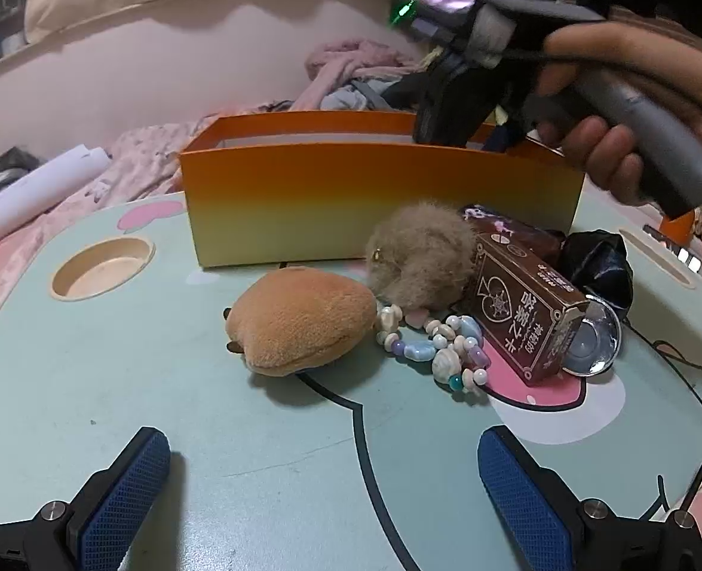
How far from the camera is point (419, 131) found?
19.0 cm

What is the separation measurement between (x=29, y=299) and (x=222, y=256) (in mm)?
144

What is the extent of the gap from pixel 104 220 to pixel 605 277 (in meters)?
0.365

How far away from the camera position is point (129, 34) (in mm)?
844

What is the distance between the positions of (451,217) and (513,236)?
0.033m

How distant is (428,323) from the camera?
0.516 feet

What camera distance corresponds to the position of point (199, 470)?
0.332ft

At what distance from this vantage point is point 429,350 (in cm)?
14.0

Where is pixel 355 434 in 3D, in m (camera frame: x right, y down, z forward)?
(0.002, 0.050, 0.117)

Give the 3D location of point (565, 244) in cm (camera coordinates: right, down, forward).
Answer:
(11.6, -2.4, 17.5)

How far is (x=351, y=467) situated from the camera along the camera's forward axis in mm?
107

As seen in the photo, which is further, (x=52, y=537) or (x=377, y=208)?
(x=377, y=208)

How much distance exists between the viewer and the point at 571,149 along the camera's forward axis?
0.146 meters

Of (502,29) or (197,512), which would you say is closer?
(197,512)

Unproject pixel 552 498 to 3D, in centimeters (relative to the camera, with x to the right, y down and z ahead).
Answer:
(4.9, 4.8, 6.7)

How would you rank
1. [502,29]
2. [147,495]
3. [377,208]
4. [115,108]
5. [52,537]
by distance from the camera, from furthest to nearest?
[115,108], [377,208], [502,29], [147,495], [52,537]

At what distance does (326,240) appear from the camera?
197mm

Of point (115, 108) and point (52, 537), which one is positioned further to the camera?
point (115, 108)

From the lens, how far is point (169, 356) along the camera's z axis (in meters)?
0.144

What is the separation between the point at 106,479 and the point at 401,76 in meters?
1.210

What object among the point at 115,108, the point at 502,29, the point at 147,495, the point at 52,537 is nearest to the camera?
the point at 52,537

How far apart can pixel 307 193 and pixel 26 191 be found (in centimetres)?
95.9

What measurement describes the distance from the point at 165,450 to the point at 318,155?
14.1 cm
